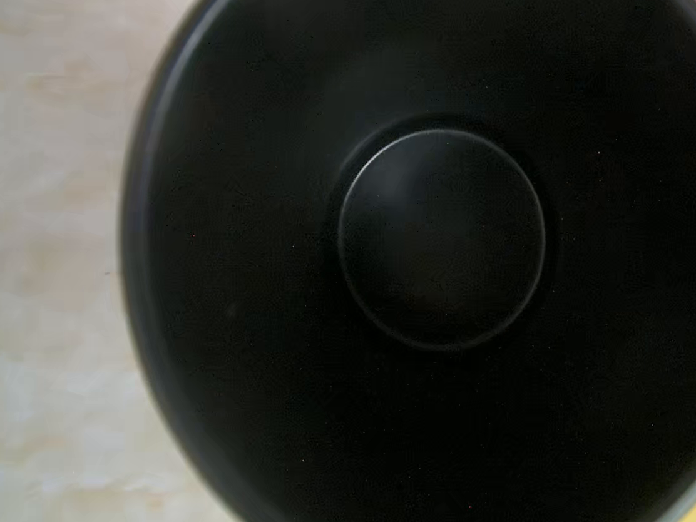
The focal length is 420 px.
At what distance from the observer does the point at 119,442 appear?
30.4cm

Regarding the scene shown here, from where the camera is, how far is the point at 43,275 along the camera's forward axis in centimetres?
33.2

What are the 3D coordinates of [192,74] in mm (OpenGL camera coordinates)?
(-20, 24, -63)

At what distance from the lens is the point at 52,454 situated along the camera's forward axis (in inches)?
11.85

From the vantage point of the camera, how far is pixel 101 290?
13.08 inches

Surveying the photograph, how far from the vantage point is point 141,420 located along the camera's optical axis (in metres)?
0.309

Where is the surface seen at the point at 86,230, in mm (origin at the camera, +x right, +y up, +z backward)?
(-174, 22, -345)

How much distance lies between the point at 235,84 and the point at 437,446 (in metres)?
0.072

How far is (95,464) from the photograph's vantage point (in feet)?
0.986

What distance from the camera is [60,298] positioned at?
1.079 ft

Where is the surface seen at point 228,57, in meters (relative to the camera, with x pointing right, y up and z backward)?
(-0.017, 0.028, -0.067)

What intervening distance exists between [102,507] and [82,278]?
0.134 metres

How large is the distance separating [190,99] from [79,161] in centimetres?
34.3

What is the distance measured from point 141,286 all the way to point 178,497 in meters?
0.278

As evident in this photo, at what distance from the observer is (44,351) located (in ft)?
1.044

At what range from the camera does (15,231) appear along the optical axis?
340 millimetres
